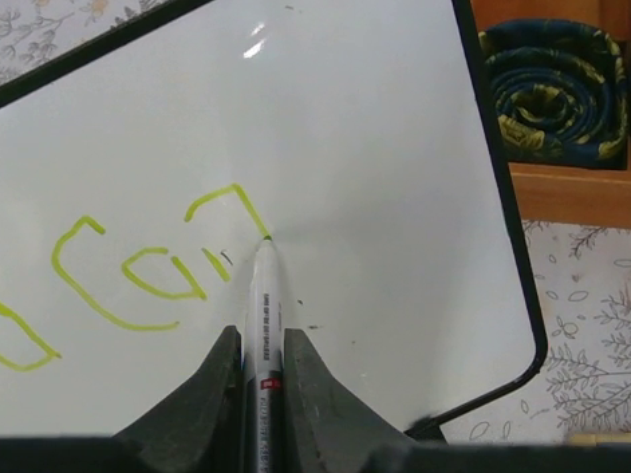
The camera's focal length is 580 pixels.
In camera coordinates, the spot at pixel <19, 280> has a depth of 19 centimeters.
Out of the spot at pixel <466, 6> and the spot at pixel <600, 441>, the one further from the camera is the spot at pixel <600, 441>.
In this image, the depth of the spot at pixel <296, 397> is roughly 10 centimeters.
